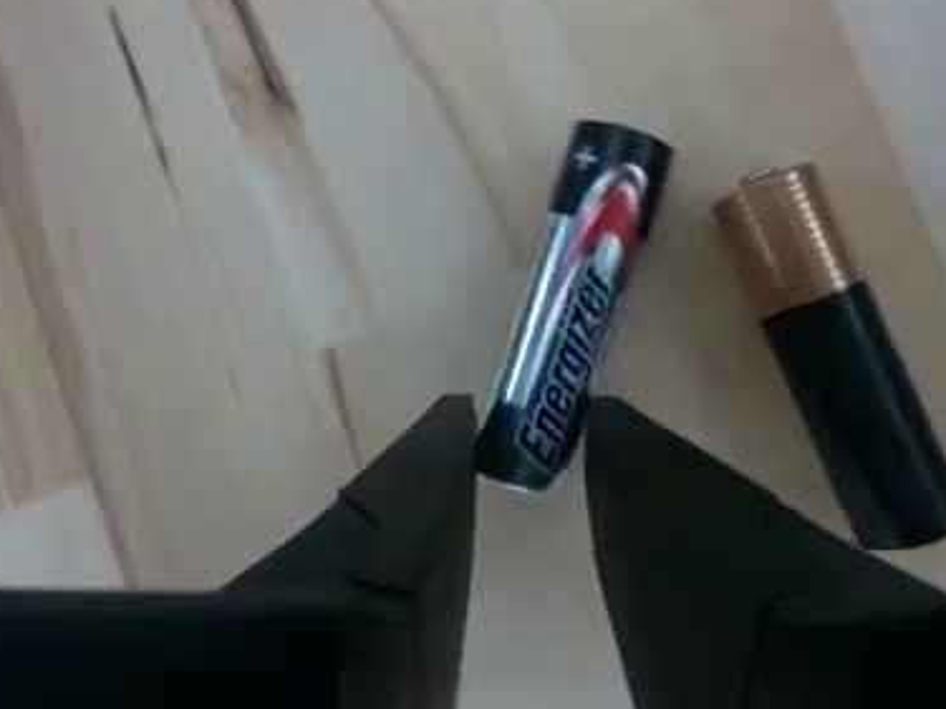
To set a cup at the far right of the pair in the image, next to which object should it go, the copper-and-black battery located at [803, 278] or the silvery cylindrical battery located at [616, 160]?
the copper-and-black battery
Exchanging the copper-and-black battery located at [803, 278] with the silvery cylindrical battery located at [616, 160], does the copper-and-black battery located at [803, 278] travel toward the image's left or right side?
left
